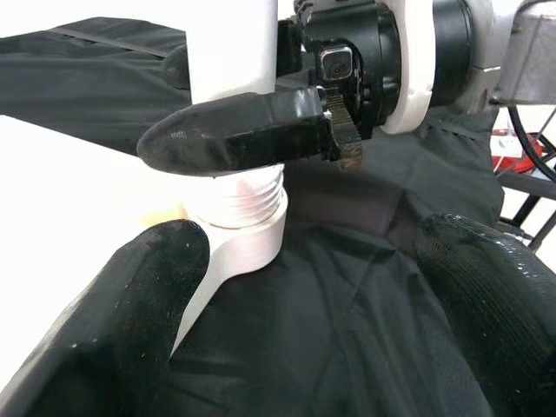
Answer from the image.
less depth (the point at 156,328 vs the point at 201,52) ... the point at 156,328
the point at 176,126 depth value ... 10.8 cm
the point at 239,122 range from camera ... 10.3 cm
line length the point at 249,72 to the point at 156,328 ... 9.2 cm
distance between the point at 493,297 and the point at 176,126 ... 9.5 cm
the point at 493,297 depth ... 6.6 cm
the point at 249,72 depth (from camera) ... 12.4 cm
